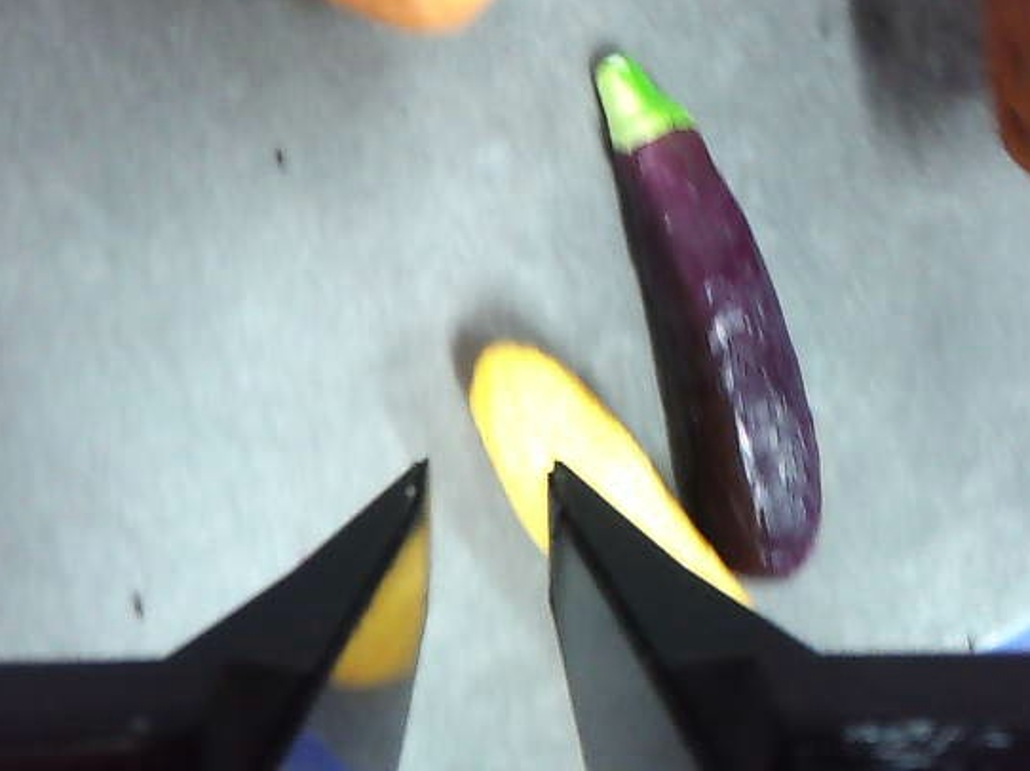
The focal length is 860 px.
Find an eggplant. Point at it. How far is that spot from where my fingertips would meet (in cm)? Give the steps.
Where the fingertips would meet: at (488, 490), depth ≈ 13.3 cm
Eggplant: at (738, 420), depth ≈ 25.3 cm
Forward = object depth - fingertip depth = 25.3 - 13.3 = 12.0 cm
Right of the fingertips ≈ 7.3 cm
Down from the fingertips ≈ 0.4 cm
Total distance = √(forward² + right² + down²) = √(12.0² + 7.3² + 0.4²) = 14.1 cm
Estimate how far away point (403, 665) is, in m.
0.112
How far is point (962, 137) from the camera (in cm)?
31.5
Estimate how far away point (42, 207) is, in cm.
21.0
